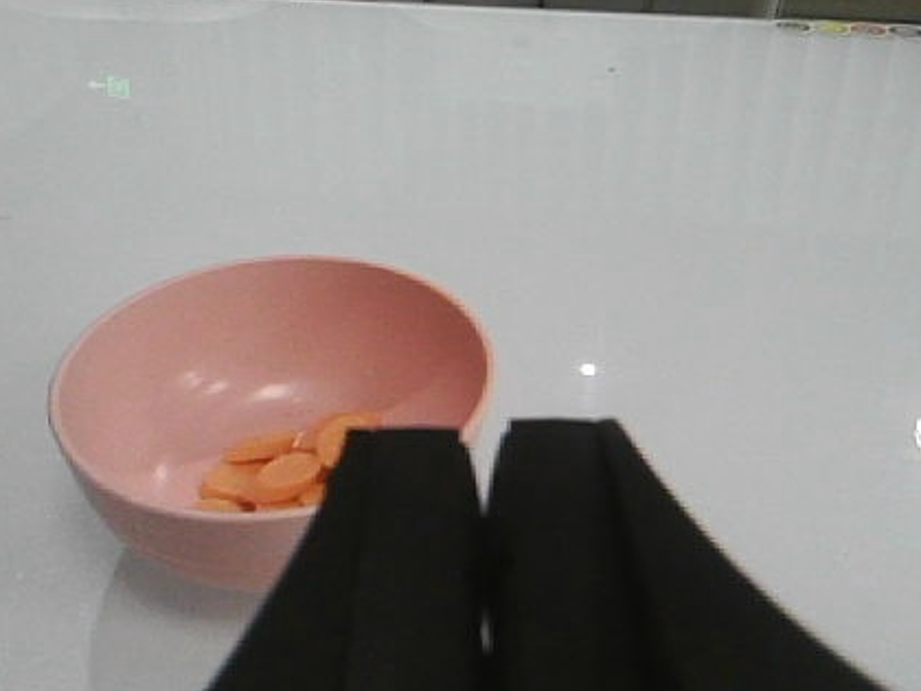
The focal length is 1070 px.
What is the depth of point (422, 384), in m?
0.38
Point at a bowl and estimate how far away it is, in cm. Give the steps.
Pixel: (233, 352)
Endpoints: (99, 513), (423, 280)
Size in the image = √((423 − 99)² + (513 − 280)²) = 399 px
Actual size ≈ 13.2 cm
Depth = focal length × actual size ÷ size in the image = 1070 × 13.2 ÷ 399 = 35.4 cm
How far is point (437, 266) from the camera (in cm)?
49.3
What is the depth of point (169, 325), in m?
0.38
